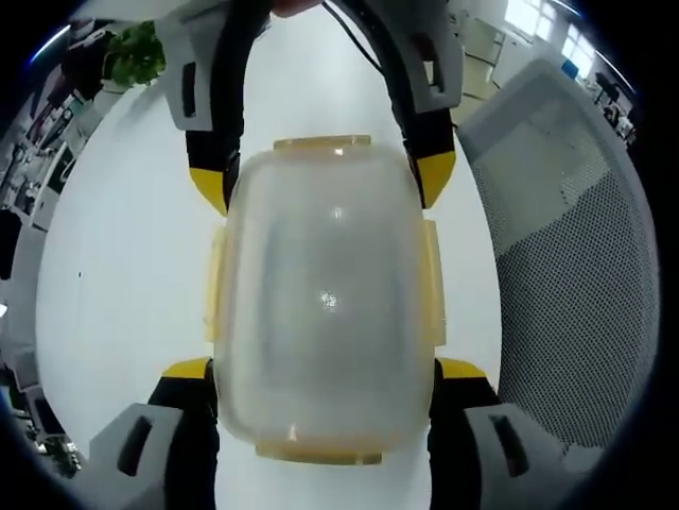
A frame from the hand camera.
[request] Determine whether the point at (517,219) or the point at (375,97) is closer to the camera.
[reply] The nearer one is the point at (517,219).
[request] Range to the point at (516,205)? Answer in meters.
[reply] It's about 0.179 m away.
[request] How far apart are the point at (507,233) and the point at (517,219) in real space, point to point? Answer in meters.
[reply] 0.020 m
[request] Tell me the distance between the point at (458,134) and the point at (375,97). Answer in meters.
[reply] approx 0.123 m
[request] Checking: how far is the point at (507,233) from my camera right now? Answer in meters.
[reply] I'd estimate 0.191 m.
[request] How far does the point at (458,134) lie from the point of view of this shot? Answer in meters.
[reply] Maybe 0.222 m.
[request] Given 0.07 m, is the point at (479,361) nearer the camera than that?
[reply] nope
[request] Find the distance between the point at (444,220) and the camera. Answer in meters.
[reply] Its depth is about 0.187 m.
